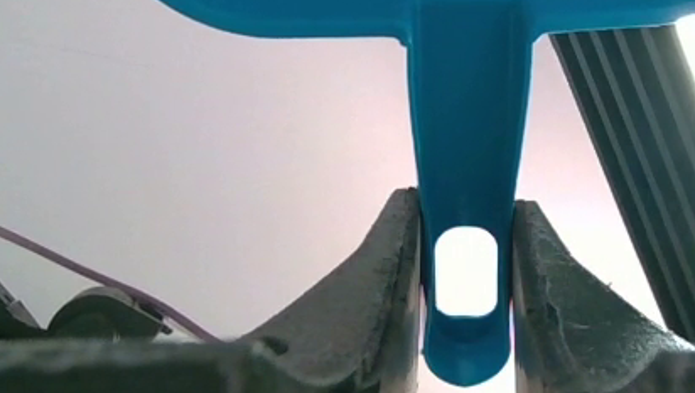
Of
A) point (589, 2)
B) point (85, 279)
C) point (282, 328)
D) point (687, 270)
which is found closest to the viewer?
point (282, 328)

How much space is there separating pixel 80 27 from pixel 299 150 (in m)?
0.275

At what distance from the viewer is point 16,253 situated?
84.2cm

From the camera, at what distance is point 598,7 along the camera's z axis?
11.1 cm

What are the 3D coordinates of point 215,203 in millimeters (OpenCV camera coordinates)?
(-149, 5, 891)

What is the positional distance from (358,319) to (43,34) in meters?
0.837

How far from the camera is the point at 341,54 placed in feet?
3.008

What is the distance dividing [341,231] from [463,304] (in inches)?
31.43

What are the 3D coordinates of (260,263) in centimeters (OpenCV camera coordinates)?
(-9.8, 7.8, 90.7)

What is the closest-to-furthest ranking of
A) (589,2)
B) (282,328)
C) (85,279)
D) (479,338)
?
(282,328) → (589,2) → (479,338) → (85,279)

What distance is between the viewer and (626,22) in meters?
0.112

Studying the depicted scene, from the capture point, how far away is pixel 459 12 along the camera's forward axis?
0.377 ft

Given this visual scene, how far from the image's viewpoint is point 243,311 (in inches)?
35.70

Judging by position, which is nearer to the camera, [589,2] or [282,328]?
[282,328]

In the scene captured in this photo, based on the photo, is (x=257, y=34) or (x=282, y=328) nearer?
(x=282, y=328)

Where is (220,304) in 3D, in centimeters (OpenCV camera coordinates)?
(-14.2, 12.3, 90.0)

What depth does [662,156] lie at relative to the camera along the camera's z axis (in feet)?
8.399

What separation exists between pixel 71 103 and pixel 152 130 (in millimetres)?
86

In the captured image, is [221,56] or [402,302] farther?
[221,56]

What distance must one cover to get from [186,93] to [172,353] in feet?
2.834

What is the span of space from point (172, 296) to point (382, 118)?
0.321 meters

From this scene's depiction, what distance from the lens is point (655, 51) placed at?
2.409m

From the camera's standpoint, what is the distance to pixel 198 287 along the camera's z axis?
0.892 m
